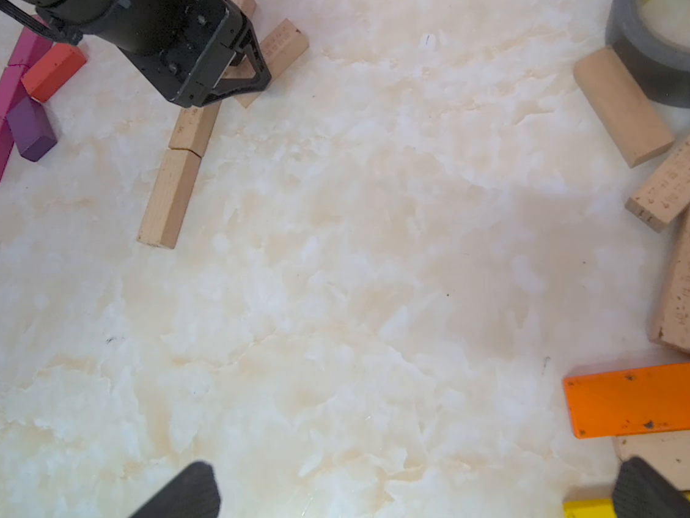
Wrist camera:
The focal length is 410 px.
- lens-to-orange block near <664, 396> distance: 19 cm
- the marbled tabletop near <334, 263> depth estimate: 29 cm
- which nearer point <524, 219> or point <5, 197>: Point <524, 219>
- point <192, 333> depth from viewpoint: 33 cm
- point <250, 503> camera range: 27 cm
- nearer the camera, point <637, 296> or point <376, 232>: Point <637, 296>
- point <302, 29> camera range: 37 cm
